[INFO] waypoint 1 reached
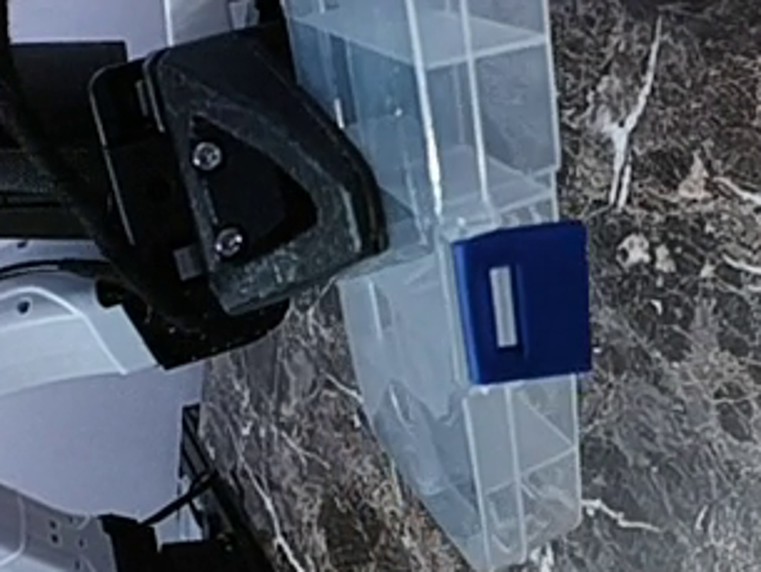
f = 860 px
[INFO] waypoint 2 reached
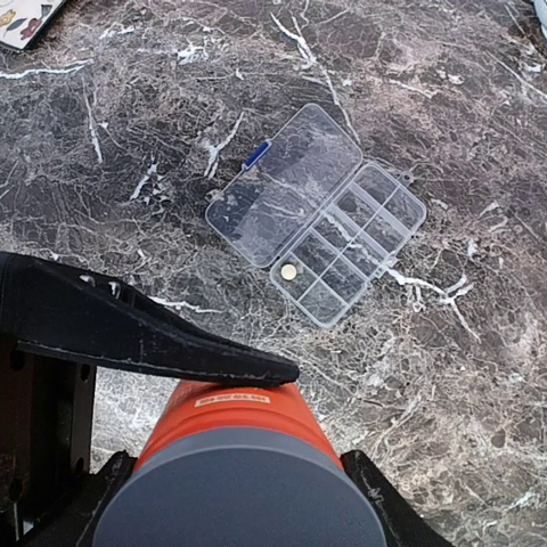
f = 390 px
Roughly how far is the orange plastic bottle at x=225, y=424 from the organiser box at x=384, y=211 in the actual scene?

Looks like 0.273 m.

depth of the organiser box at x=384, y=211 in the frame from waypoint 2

The camera is 0.301 m from the organiser box at x=384, y=211 in the frame from waypoint 2.

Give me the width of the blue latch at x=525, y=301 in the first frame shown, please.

Around 0.019 m, I'd say.

